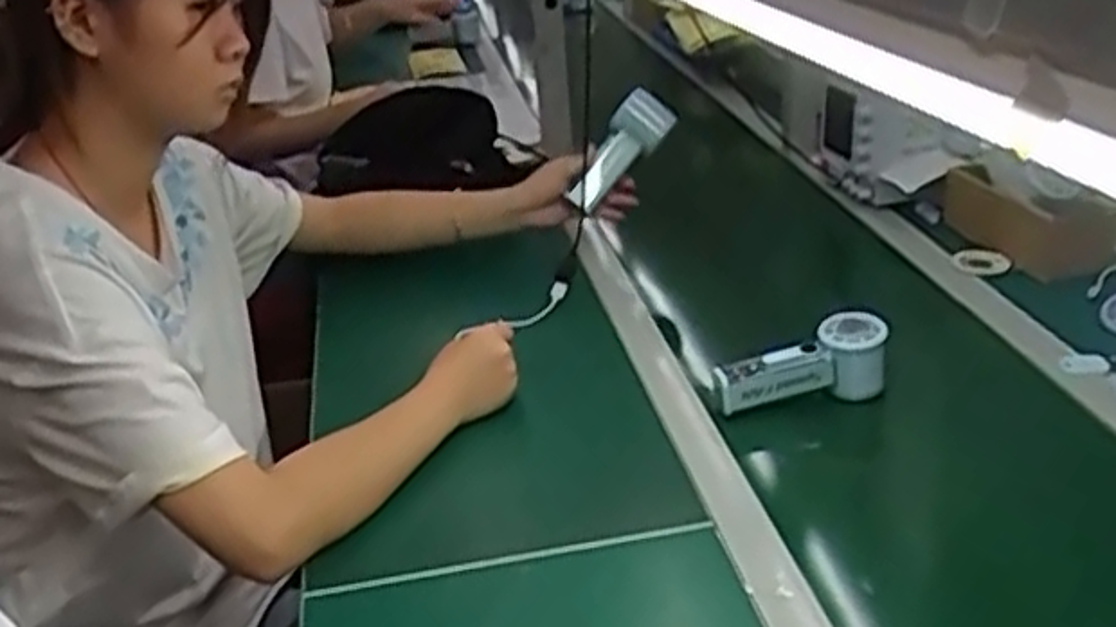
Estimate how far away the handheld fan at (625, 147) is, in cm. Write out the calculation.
Opposite edges: (658, 99), (574, 206)
Real size ≈ 15.7 cm
Size in pixels = √((658 − 574)² + (206 − 99)²) = 136 px
Focal length ≈ 1120 px
Depth = focal length × real size ÷ size in pixels = 1120 × 15.7 ÷ 136 = 129.3 cm
